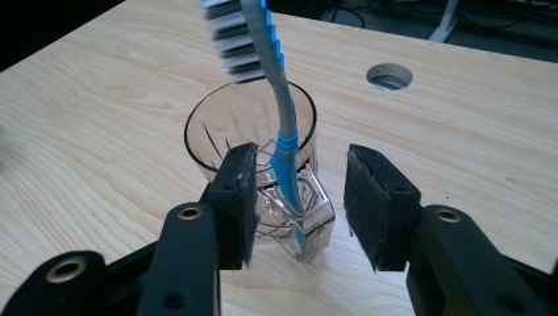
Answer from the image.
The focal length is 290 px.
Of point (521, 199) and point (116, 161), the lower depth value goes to point (521, 199).
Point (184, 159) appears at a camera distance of 11.3in.
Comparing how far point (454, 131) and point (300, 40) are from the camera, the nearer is point (454, 131).
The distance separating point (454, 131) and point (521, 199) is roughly 3.0in.
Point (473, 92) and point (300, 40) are 8.6in apart.
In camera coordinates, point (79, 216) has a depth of 10.4in.
